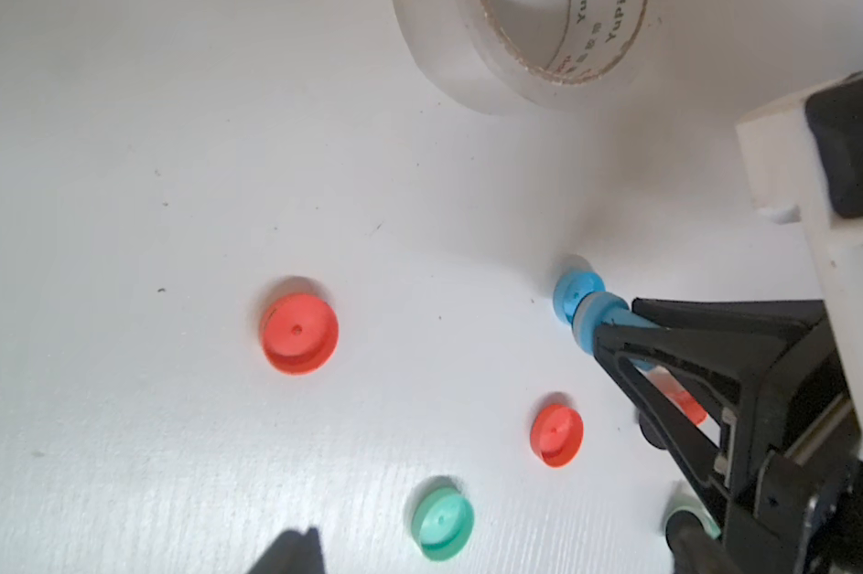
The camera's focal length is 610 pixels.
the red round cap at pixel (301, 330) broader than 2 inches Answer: no
